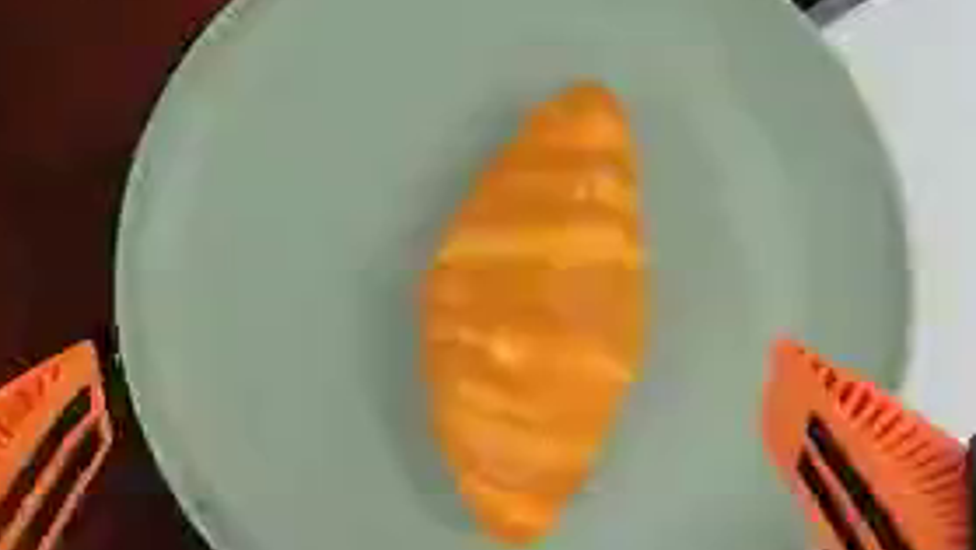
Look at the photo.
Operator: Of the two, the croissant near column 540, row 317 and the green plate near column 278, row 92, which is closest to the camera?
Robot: the croissant
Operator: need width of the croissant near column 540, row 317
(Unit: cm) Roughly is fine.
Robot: 7 centimetres
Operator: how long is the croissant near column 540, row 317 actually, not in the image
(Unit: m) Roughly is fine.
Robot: 0.13 metres
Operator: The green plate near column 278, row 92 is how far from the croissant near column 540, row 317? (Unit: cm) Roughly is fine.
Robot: 12 centimetres
